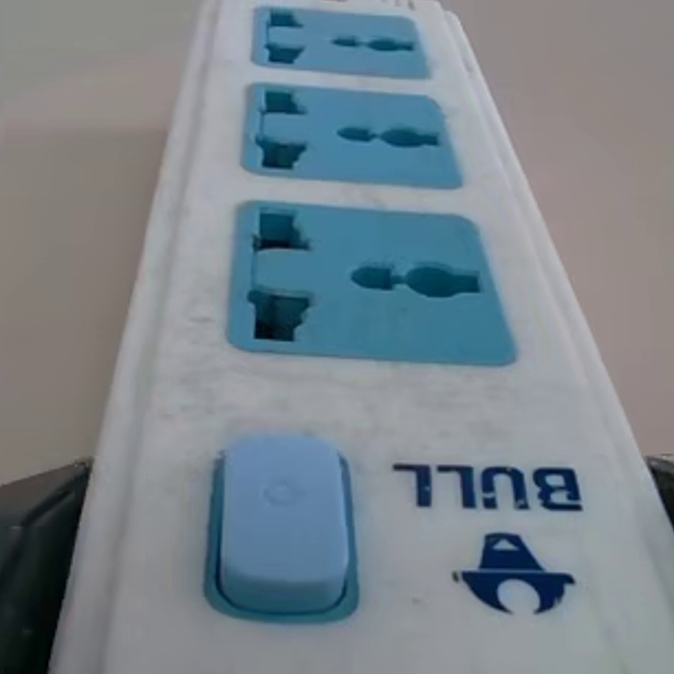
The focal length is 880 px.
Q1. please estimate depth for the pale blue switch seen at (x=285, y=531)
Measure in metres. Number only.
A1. 0.071

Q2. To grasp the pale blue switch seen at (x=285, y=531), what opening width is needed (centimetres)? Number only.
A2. 1.2

